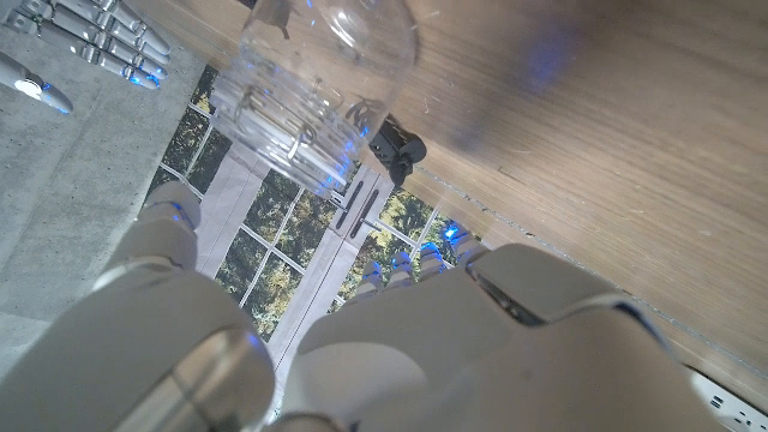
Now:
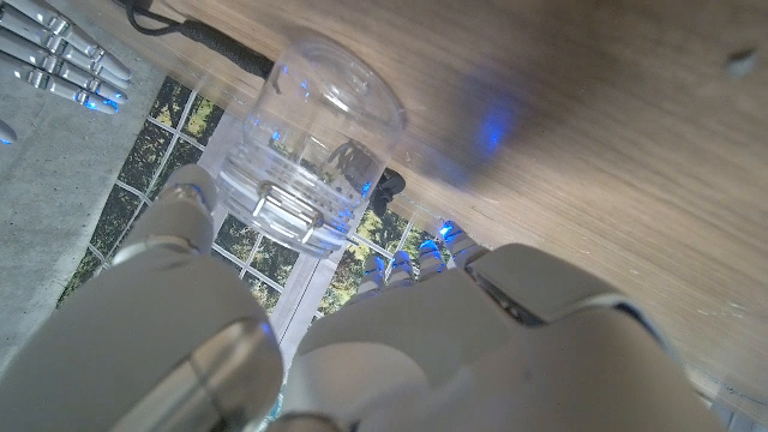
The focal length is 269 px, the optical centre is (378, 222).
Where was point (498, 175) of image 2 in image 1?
[530, 105]
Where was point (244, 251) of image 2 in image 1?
[269, 233]
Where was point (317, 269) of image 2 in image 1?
[339, 253]
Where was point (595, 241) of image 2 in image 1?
[655, 190]
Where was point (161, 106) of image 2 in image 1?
[201, 93]
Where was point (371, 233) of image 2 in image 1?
[394, 219]
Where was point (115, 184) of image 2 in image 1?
[159, 166]
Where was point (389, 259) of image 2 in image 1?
[412, 247]
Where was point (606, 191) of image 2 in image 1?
[678, 90]
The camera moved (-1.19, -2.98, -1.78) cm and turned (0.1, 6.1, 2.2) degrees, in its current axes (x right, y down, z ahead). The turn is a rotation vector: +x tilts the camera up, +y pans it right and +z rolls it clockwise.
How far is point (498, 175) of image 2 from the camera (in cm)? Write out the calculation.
Same point in image 1: (530, 105)
Lens distortion: small, but non-square pixels can throw off triangulation
Depth by eye ≈ 15.5 cm
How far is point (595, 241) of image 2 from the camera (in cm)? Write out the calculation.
Same point in image 1: (655, 190)
Lens distortion: small
Without the rotation = (655, 190) rotated by (-0.1, -6.1, -2.2) degrees = (600, 184)
Parallax in y = 184 − 241 = -57 px
Pixels from centre = 184 − 222 = -38 px
Depth = (focal length × move down − pixels from centre × move ahead) / parallax = (269 × (-2.98) − (-38) × (-1.78)) / (-57) = (-801.62 − 67.64) / (-57) = -869.26 / (-57) = 15.3 cm
